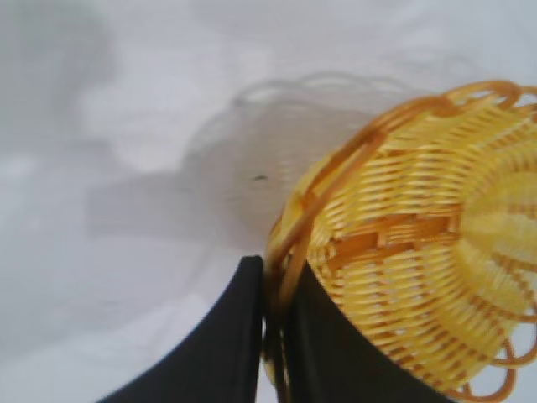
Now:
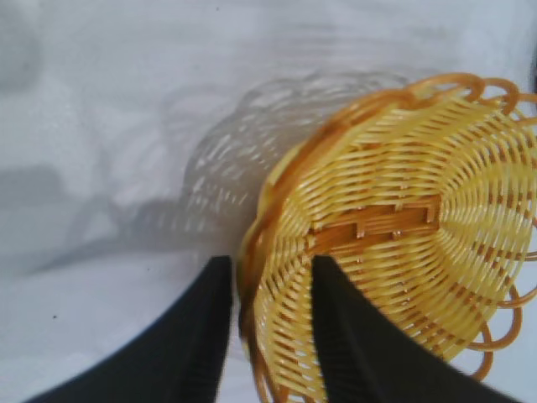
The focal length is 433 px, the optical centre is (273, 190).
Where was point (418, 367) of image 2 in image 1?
on the gripper
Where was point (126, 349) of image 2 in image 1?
on the gripper
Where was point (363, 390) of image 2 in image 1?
on the gripper
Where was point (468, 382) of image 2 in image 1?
on the gripper
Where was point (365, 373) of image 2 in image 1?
on the gripper
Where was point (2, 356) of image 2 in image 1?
out of view
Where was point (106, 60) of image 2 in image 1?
hidden
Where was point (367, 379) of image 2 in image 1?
on the gripper
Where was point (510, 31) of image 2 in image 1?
out of view
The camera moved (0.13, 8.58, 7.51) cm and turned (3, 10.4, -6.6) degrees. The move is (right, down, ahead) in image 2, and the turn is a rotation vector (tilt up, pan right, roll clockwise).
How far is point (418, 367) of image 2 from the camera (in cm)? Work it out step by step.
Same point in image 1: it moves with the camera, so can't triangulate
Depth ≈ 7.0 cm
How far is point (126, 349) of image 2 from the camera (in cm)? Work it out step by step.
Same point in image 1: it moves with the camera, so can't triangulate
Depth ≈ 7.6 cm
